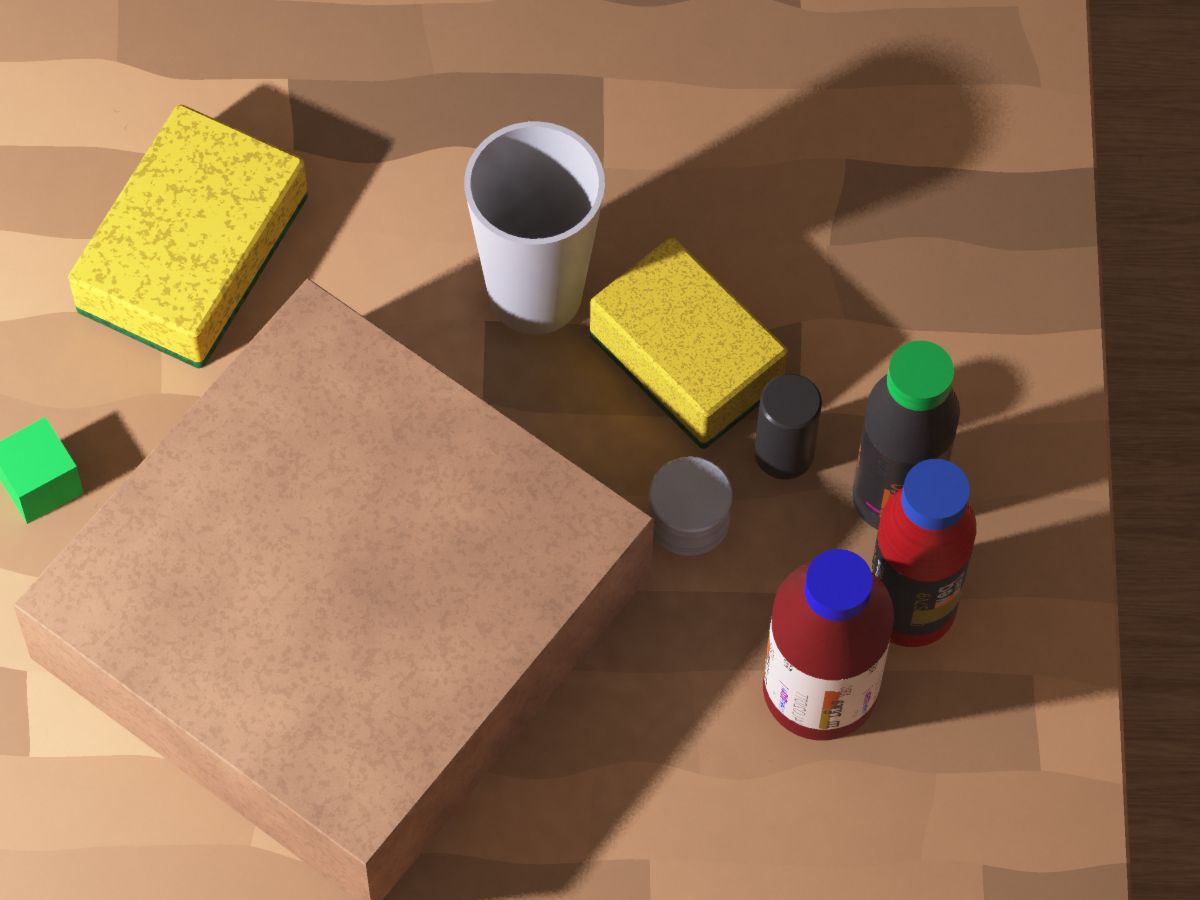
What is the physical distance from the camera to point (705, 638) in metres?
1.836

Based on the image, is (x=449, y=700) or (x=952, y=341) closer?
(x=449, y=700)

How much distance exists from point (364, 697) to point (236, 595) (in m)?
0.080

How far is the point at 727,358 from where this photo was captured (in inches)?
73.10

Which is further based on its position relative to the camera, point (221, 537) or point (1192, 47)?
point (1192, 47)

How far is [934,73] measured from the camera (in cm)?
197.4

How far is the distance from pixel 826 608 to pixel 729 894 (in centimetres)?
16.3

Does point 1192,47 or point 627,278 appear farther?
point 1192,47

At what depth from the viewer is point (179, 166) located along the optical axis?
1.902m

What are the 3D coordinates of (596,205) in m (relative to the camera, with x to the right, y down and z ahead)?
(-0.002, -0.117, 1.807)

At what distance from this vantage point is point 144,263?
187.8cm

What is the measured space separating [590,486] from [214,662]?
0.197m

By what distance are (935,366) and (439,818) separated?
0.314m

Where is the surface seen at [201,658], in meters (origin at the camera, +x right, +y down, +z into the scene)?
(-0.185, 0.097, 1.756)

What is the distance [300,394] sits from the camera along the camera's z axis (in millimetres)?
1814

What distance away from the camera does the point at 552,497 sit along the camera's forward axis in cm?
179.3

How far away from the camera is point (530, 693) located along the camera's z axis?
5.857 feet
